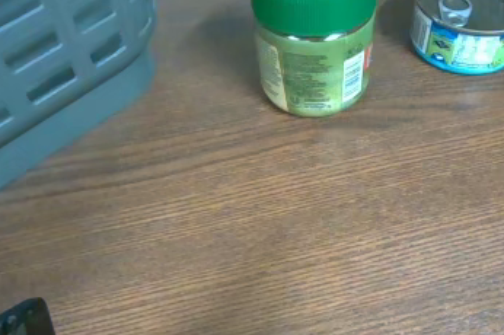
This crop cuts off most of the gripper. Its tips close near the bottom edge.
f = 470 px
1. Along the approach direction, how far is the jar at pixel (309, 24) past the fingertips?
16.3 centimeters
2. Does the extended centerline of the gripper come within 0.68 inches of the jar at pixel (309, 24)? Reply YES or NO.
NO
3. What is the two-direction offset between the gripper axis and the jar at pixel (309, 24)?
0.3 centimeters right / 3.1 centimeters up
